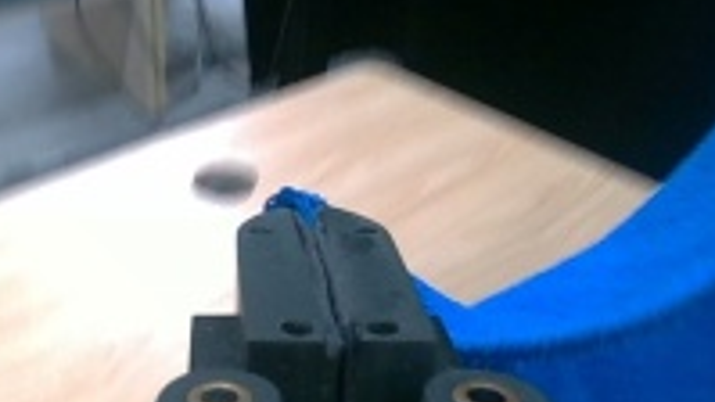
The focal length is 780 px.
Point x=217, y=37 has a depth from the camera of 2.2m.
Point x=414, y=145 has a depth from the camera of 0.7m.
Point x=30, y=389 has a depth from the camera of 0.4m.
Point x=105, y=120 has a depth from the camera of 1.8m.
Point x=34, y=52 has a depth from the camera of 2.1m.
